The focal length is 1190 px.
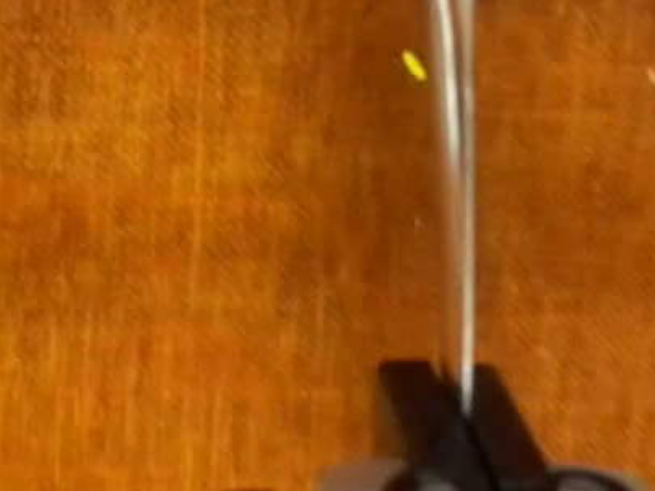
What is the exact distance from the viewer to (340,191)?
0.250 m

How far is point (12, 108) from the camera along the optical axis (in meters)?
0.234

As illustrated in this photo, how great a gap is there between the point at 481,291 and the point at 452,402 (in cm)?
10.7

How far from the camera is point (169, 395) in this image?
0.248m

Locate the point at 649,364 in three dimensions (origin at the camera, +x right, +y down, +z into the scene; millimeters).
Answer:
(71, 27, 270)

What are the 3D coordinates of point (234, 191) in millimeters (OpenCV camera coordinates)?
(-19, -11, 245)

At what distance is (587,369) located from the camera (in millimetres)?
267

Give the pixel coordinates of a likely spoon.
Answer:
(455,18)

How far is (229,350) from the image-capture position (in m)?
0.249

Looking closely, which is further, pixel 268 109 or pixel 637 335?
pixel 637 335

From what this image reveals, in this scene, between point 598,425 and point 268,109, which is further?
point 598,425

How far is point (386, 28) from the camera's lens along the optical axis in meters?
0.248

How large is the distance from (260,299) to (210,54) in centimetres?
5.1

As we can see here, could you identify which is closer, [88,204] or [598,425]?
[88,204]

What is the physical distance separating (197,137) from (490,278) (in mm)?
70

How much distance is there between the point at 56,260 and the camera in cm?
23.9

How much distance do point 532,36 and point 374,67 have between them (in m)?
0.034

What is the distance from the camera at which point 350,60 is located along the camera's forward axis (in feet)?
0.811
